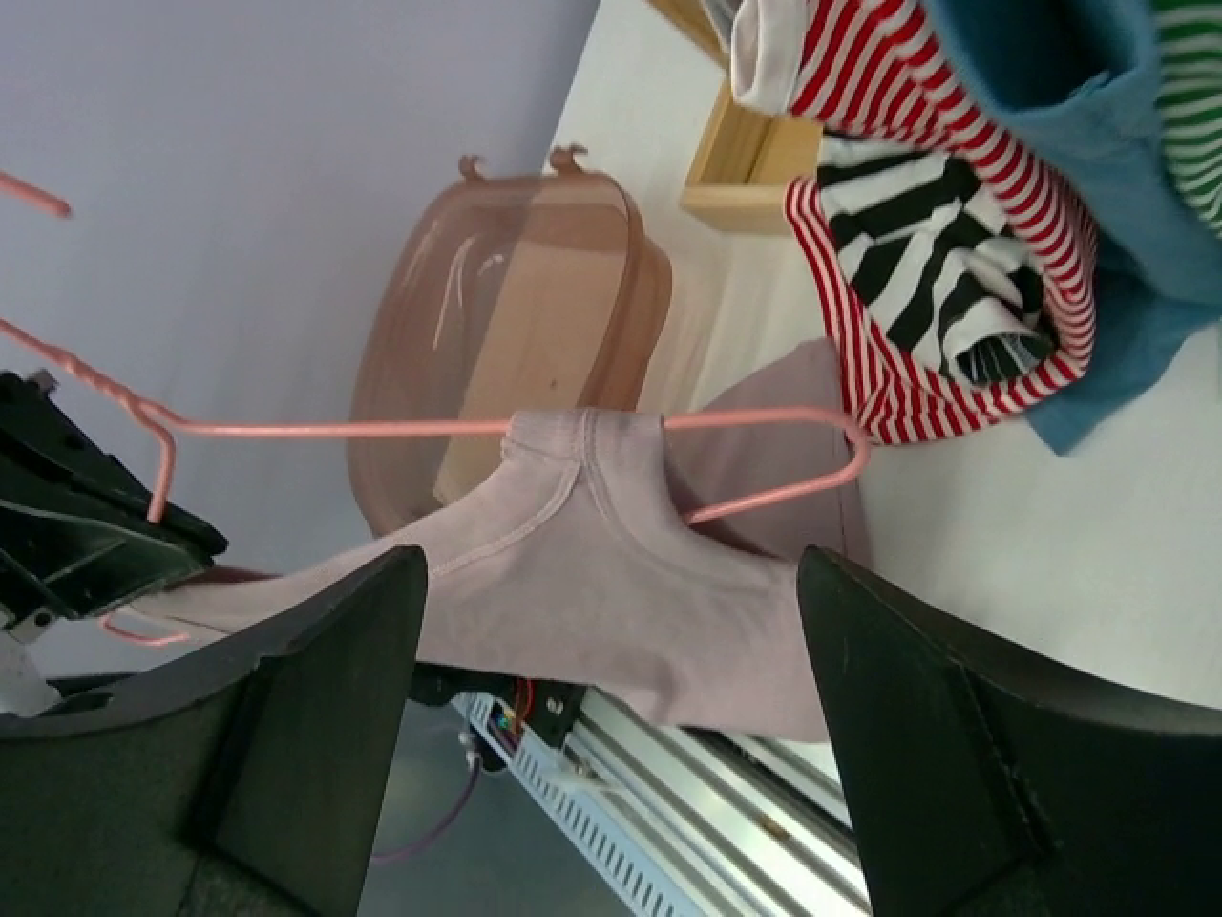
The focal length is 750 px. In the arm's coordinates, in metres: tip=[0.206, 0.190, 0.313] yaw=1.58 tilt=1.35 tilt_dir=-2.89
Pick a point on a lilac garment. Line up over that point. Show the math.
Lilac garment: at (562, 514)
Going straight down, the gripper lands at: (1105, 669)
Gap right in the image ≈ -0.084 m
Gap up in the image ≈ 0.042 m
Image right, in the arm's axes = (cos(yaw), sin(yaw)) = (cos(1.58), sin(1.58)) = (-0.009, 1.000)
Image up, in the arm's axes = (-sin(yaw), cos(yaw)) = (-1.000, -0.009)
Move = gap right · image right + gap up · image up = -0.084 · (-0.009, 1.000) + 0.042 · (-1.000, -0.009) = (-0.041, -0.084) m
New position = tip + move = (0.206, 0.190) + (-0.041, -0.084) = (0.165, 0.106) m
Distance to move = √((-0.041)² + (-0.084)²) = 0.093 m
Already lined up (within 0.02 m)? 0.093 ≥ 0.02, so no
